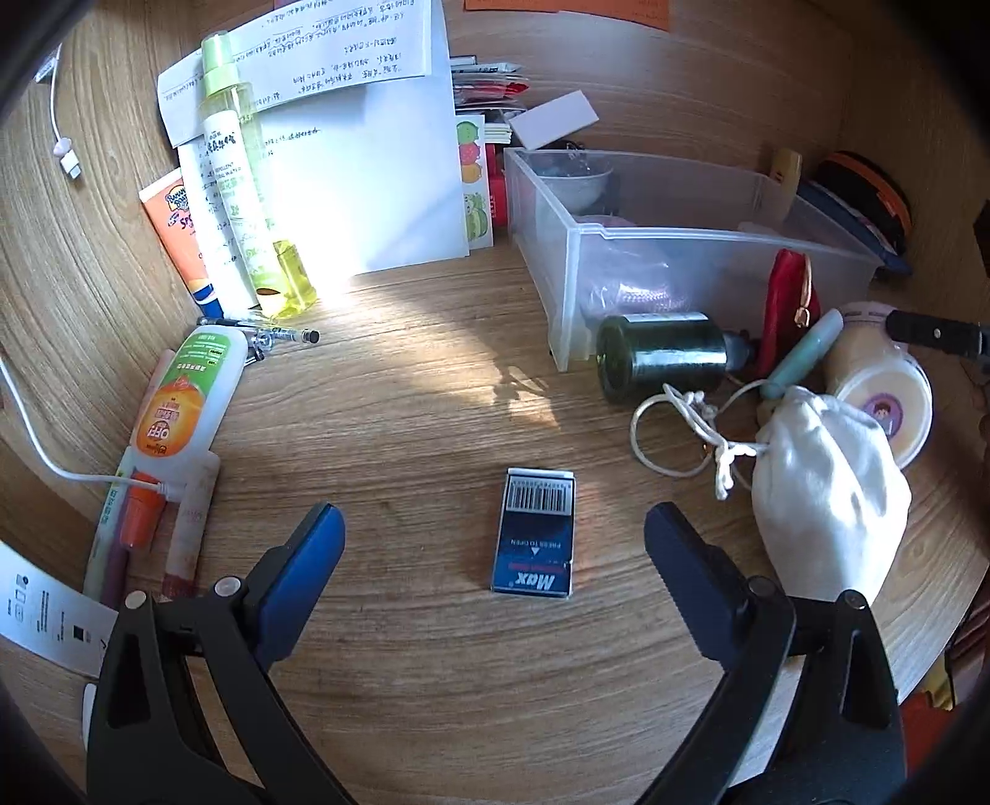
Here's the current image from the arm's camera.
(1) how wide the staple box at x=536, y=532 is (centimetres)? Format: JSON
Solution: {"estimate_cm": 2.7}
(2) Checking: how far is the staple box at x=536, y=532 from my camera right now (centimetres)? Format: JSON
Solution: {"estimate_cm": 13.0}
